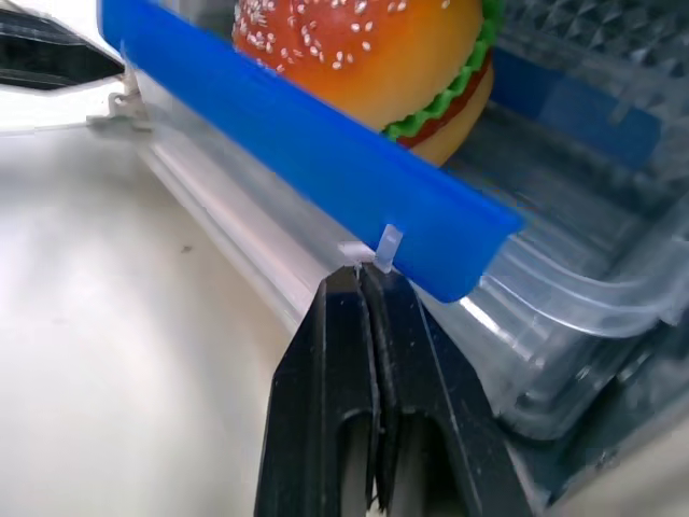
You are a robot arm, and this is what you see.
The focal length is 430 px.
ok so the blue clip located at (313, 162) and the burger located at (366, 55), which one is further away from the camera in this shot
the burger

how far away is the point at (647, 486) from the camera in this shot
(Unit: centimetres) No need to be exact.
9 centimetres

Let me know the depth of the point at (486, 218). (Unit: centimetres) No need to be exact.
8 centimetres

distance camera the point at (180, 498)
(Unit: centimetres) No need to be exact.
14 centimetres

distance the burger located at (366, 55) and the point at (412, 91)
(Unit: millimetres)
19 millimetres

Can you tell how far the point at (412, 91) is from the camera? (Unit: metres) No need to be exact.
0.13 metres

